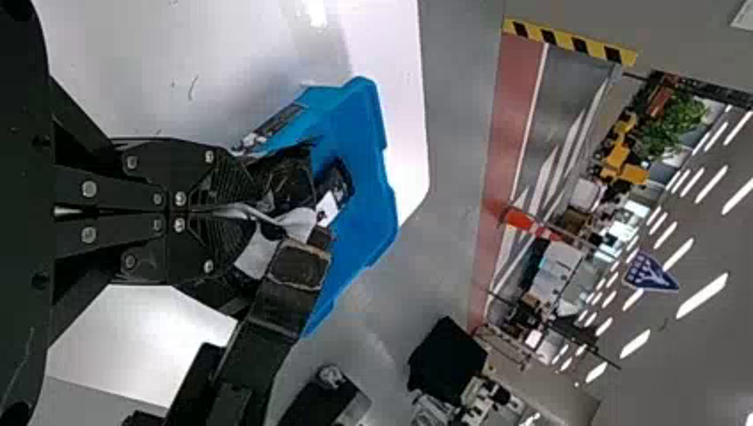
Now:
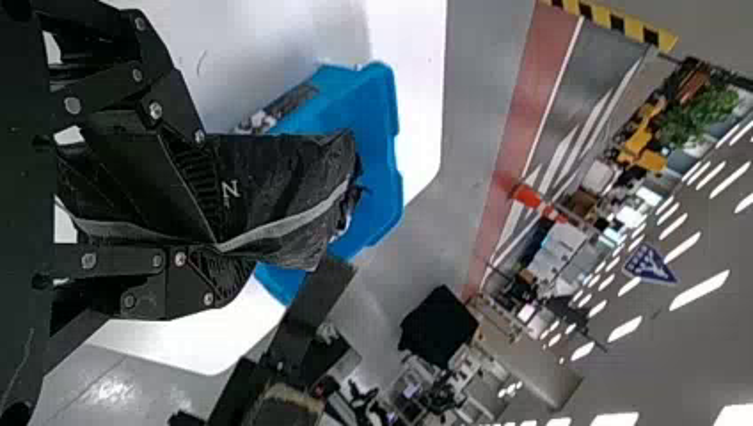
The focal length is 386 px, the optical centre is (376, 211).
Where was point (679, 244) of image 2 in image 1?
[674, 252]
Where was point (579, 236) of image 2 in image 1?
[575, 254]
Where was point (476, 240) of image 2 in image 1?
[474, 268]
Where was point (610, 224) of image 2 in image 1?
[603, 240]
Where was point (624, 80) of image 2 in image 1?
[594, 101]
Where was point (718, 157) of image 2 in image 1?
[696, 164]
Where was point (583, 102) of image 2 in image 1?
[559, 123]
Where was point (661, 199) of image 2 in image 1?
[649, 210]
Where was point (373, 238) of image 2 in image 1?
[372, 257]
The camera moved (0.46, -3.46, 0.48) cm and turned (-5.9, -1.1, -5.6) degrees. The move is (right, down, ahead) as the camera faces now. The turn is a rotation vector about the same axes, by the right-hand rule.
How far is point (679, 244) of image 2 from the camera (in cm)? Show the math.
In image 1: (674, 252)
Lens distortion: small
Without the rotation = (674, 252) rotated by (5.9, 1.1, 5.6) degrees = (680, 242)
Disparity in y = 242 − 244 = -2 px, too small to triangulate
Estimated depth ≈ 670.6 cm
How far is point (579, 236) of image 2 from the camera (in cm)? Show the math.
In image 1: (575, 254)
Lens distortion: small
Without the rotation = (575, 254) rotated by (5.9, 1.1, 5.6) degrees = (579, 234)
Disparity in y = 234 − 236 = -2 px, too small to triangulate
Estimated depth ≈ 786.4 cm
